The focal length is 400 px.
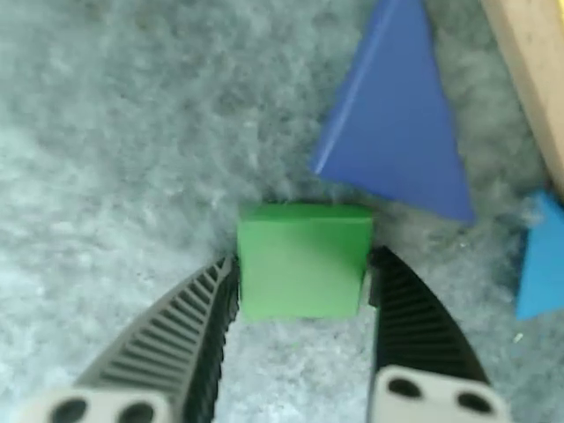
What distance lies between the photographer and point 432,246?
121mm

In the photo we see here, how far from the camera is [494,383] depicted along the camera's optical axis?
0.15 metres

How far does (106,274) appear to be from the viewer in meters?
0.12

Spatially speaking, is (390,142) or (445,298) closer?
(390,142)

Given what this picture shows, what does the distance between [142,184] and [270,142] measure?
35mm

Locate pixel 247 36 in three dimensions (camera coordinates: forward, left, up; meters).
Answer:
(0.090, 0.008, 0.039)

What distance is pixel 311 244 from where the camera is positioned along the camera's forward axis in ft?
0.35

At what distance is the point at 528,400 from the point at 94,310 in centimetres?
16.7

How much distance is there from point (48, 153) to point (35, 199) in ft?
0.05

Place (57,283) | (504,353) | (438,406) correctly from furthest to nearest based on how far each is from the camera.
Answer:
(504,353) → (57,283) → (438,406)

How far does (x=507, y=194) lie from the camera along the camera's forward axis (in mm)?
115

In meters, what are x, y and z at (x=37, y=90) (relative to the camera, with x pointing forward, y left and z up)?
(0.092, 0.056, 0.028)

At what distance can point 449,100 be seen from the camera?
0.10 metres

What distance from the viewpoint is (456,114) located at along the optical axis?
102 millimetres

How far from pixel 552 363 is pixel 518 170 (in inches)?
3.47

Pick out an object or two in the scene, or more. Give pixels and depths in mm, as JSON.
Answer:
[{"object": "green square", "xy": [303, 260], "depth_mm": 110}, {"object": "purple triangle", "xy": [396, 133], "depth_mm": 95}, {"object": "small blue triangle", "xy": [539, 263], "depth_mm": 117}]

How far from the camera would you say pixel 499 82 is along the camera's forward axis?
9.9cm

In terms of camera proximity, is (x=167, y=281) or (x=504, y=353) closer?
(x=167, y=281)
